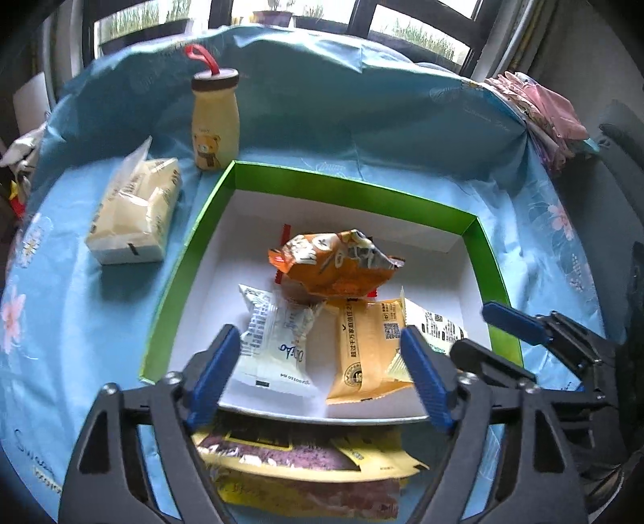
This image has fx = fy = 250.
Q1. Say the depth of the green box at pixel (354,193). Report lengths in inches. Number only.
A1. 9.3

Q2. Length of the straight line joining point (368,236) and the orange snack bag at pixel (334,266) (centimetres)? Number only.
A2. 11.5

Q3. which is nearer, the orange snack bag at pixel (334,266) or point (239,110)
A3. orange snack bag at pixel (334,266)

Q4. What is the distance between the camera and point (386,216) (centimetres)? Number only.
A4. 25.5

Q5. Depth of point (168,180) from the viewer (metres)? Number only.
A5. 0.224

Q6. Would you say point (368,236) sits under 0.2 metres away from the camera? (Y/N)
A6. N

